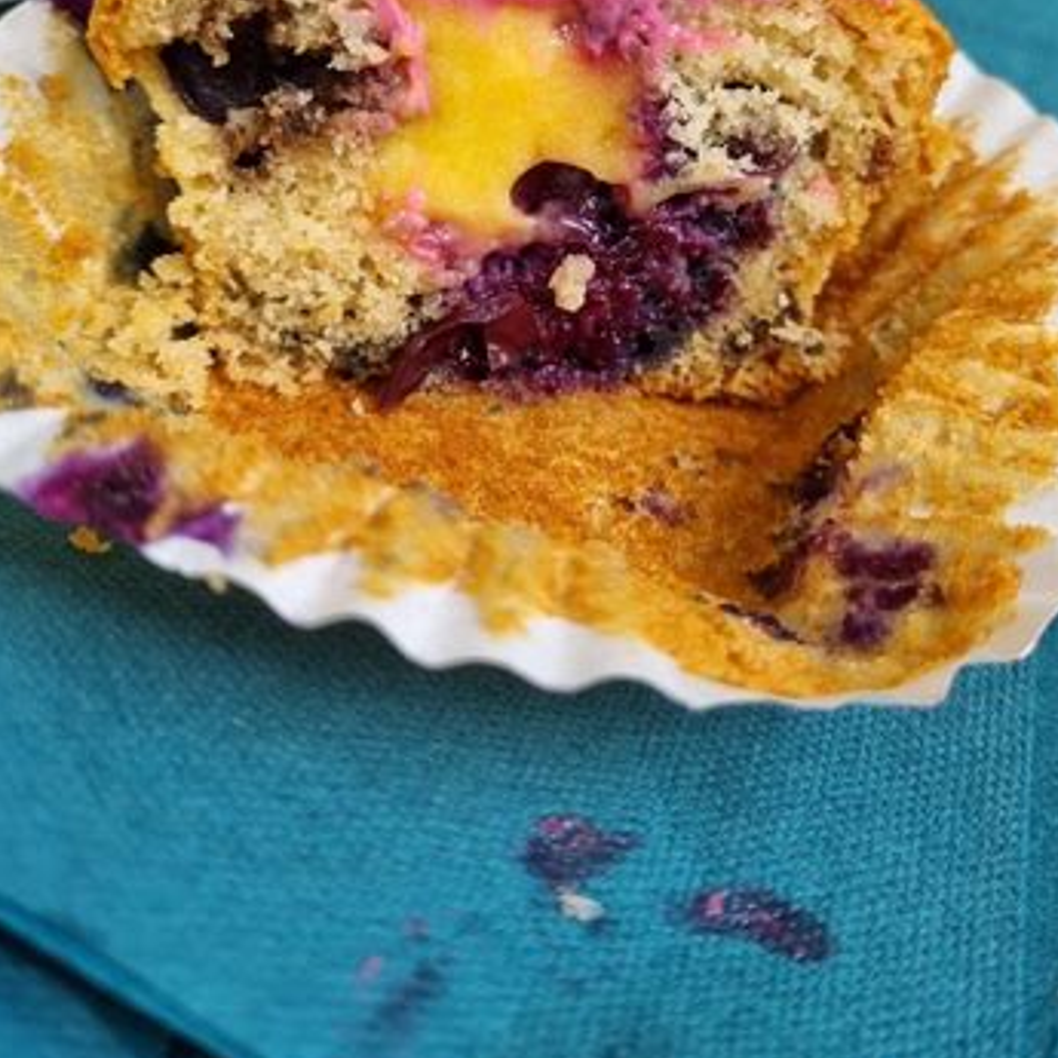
Prompt: Camera-to-dark berry filling at x=611, y=295 range? In inches, please. Return JSON.
Response: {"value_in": 9.4}

Prompt: Estimate the physical length of the dark berry filling at x=611, y=295 from the picture. In inches, please. Return JSON.
Response: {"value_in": 1.4}

